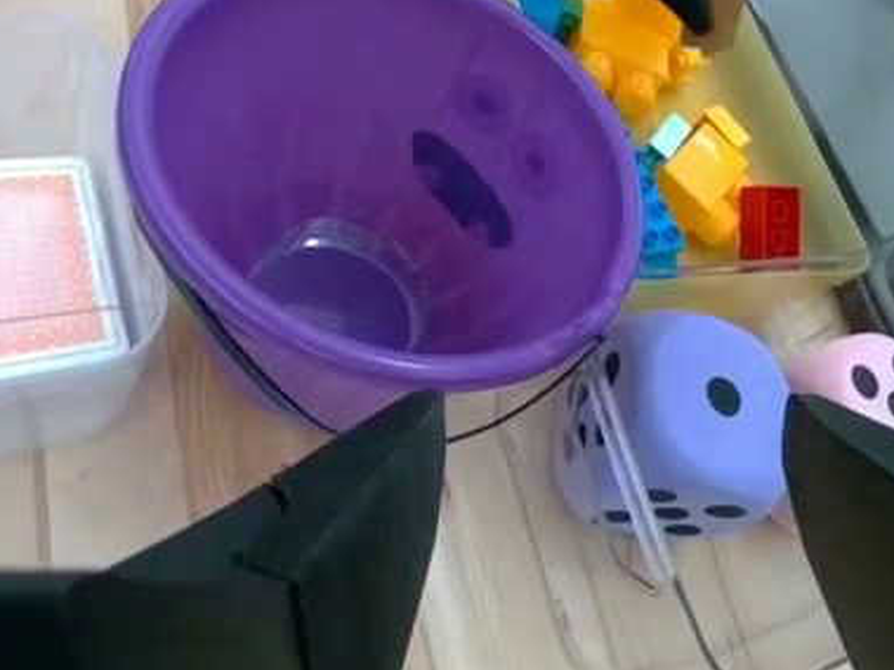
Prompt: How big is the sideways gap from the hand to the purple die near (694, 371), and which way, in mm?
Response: right: 50 millimeters

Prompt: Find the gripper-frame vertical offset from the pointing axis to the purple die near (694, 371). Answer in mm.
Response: down: 86 millimeters

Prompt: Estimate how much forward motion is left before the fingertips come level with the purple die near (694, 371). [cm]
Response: ~18.7 centimeters

